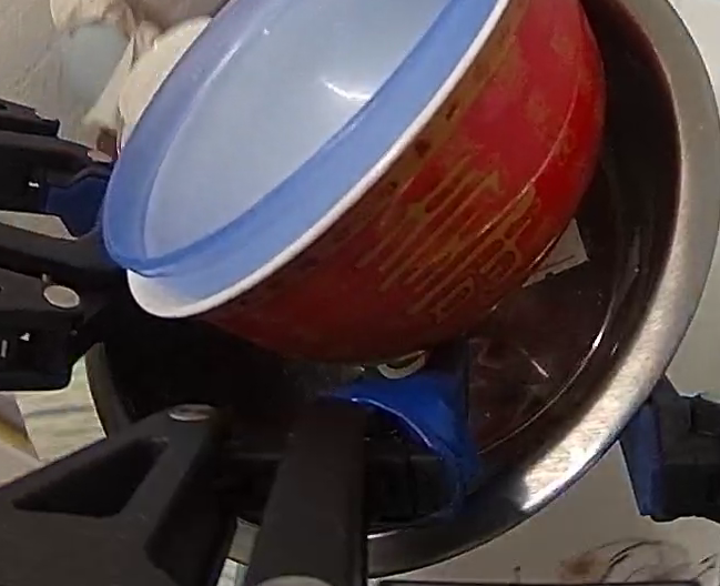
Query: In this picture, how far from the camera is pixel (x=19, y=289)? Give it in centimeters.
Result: Maybe 14.7cm.
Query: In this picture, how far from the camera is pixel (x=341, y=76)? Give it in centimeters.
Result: Maybe 15.9cm.
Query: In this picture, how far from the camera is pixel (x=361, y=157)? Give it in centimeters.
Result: Maybe 10.0cm.
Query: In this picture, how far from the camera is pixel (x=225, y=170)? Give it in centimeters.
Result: Maybe 15.8cm.
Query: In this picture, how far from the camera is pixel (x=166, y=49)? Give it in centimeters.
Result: Maybe 70.3cm.
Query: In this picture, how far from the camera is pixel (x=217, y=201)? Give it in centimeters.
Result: Maybe 15.2cm.
